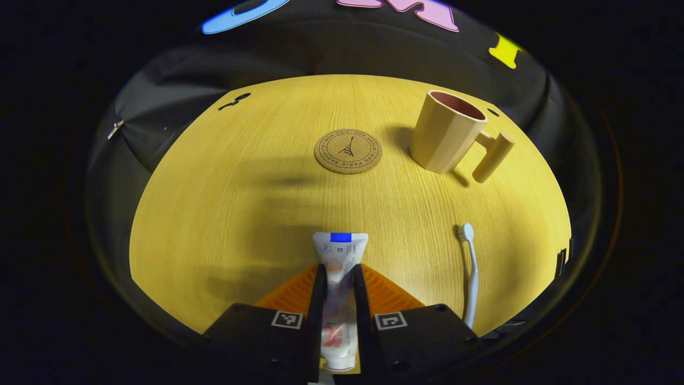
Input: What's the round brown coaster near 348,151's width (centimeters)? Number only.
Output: 9.0
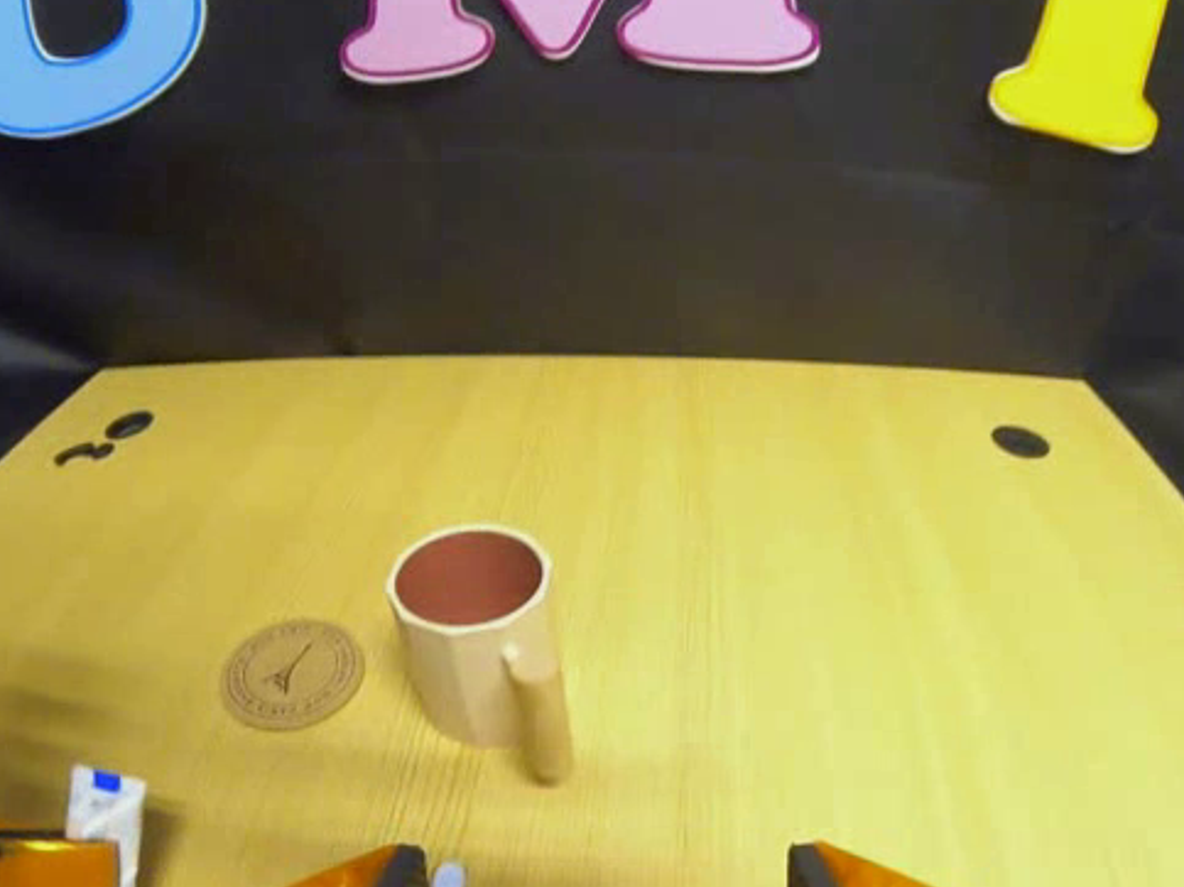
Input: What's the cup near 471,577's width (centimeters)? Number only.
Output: 6.6
